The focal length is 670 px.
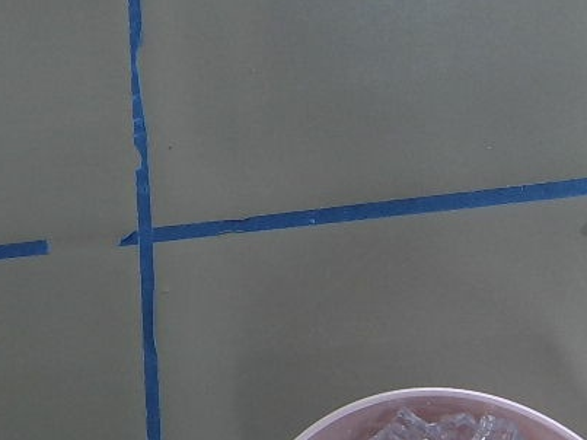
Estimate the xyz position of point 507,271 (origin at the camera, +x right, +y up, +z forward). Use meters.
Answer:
(0.127, -0.031, 0.404)

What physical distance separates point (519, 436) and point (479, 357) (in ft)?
0.187

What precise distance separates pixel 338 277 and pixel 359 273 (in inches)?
0.51

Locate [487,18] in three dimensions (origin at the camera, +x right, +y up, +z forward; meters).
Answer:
(0.122, 0.127, 0.418)

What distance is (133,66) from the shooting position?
0.465 metres

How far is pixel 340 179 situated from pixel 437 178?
61 mm

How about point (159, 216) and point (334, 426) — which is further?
point (159, 216)

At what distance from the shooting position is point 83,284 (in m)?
0.459

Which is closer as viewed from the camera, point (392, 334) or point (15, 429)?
point (392, 334)

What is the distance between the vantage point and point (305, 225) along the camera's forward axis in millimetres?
431

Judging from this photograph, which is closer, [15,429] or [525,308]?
[525,308]

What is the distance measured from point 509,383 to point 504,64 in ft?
0.629

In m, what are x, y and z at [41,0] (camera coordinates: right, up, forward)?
(-0.185, 0.161, 0.485)

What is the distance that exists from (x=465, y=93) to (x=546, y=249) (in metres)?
0.106

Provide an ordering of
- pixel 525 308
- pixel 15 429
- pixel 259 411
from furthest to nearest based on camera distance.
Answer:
pixel 15 429 → pixel 259 411 → pixel 525 308

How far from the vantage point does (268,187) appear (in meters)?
0.438

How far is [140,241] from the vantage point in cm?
45.3

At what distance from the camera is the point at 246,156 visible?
443 millimetres

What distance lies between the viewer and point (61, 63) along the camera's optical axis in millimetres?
477

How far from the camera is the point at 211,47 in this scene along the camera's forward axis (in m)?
0.454

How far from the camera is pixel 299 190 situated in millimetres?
434

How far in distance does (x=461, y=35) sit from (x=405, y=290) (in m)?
0.164

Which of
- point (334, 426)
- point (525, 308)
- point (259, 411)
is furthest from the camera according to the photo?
point (259, 411)
